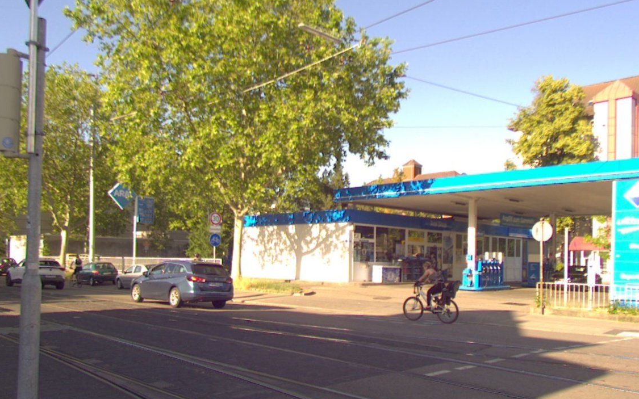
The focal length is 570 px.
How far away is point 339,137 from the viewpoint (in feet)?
91.5

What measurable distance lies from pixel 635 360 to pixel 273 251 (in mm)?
26579

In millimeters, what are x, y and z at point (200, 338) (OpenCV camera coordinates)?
(-2227, 2527, 10342)

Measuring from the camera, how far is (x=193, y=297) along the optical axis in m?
16.2

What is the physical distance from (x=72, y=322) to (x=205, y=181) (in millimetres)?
17468

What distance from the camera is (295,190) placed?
66.5 metres

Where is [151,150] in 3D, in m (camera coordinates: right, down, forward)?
(-8.07, -2.29, 27.18)

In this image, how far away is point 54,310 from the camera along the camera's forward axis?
15.5 meters

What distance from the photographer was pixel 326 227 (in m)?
31.3

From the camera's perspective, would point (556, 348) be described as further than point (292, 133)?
No

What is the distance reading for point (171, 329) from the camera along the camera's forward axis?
11884 mm

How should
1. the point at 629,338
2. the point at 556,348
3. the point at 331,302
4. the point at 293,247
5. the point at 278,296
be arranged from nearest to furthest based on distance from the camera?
the point at 556,348
the point at 629,338
the point at 331,302
the point at 278,296
the point at 293,247

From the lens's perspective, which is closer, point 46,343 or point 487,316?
point 46,343

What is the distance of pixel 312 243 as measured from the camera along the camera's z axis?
32.0 meters

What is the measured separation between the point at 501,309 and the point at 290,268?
1592 centimetres

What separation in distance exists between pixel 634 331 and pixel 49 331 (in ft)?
43.8

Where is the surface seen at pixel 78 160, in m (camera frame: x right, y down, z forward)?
(-20.02, -3.09, 46.63)

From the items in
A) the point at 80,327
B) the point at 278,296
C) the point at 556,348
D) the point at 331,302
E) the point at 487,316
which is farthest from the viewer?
the point at 278,296

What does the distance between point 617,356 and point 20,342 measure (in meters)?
10.0

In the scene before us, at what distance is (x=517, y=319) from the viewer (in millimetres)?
16143

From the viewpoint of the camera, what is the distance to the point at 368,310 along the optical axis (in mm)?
19348

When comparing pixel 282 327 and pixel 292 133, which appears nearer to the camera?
pixel 282 327

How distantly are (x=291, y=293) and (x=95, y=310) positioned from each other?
1078cm
